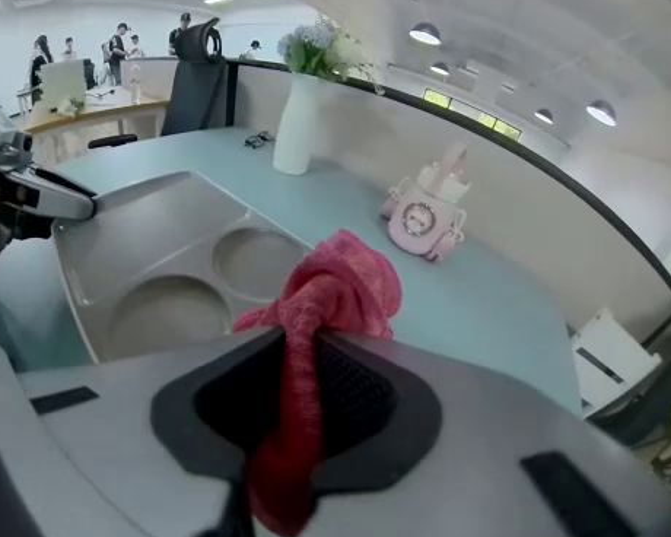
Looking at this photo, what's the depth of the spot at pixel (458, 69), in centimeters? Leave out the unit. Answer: 334.1
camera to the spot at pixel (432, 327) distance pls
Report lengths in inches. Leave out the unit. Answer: 12.4
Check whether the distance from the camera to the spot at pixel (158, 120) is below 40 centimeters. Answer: no
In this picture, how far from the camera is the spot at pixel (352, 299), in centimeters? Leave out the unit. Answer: 11.6
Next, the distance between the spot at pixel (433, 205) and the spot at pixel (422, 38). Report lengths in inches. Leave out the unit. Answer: 153.6
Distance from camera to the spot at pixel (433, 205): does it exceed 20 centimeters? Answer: yes
